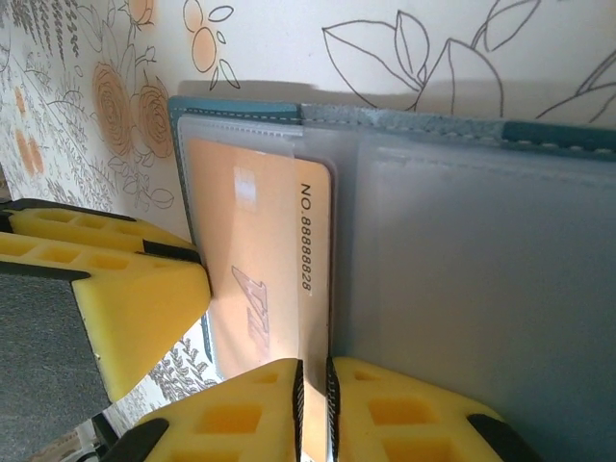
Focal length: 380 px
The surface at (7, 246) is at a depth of 10cm.
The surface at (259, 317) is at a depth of 11cm.
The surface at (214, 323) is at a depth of 13cm.
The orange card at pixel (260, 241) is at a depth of 10cm.
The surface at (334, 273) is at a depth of 9cm.
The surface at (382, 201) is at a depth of 7cm.
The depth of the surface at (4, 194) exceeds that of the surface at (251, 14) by 34cm.
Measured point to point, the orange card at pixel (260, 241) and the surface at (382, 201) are 4cm apart.
